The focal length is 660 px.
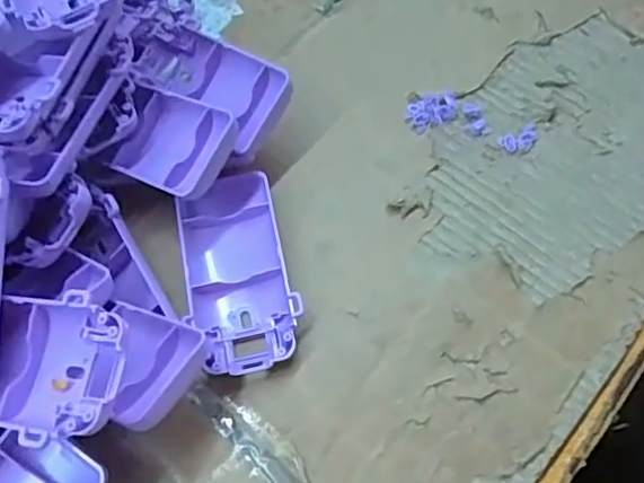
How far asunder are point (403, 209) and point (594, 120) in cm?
11.6

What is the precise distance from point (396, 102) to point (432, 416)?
0.163m

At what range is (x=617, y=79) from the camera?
352mm

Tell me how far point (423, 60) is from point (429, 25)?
0.025m

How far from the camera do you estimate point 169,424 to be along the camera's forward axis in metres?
0.285

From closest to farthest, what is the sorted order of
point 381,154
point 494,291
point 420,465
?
point 420,465, point 494,291, point 381,154

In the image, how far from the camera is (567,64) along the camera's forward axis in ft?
1.175

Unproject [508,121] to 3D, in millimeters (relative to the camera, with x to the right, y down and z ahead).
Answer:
(97, -62, 344)

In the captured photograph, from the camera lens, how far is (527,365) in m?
0.288

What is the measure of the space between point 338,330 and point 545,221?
113 millimetres

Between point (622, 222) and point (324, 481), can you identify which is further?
point (622, 222)

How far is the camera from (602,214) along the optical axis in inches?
12.63

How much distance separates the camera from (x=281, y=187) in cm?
33.3

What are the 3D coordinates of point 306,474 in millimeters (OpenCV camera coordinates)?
(-7, 96, 273)

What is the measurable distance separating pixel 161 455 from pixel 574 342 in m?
0.185

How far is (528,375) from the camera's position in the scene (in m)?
0.286

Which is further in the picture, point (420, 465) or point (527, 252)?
point (527, 252)

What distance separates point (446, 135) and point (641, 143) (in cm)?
9.8

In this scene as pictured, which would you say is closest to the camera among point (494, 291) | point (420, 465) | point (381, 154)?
point (420, 465)

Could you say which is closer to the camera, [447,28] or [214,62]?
[214,62]

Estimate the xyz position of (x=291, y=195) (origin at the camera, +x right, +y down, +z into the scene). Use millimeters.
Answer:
(-15, -23, 331)

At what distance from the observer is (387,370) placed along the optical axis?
0.953 ft

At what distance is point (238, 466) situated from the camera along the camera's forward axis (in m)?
0.276
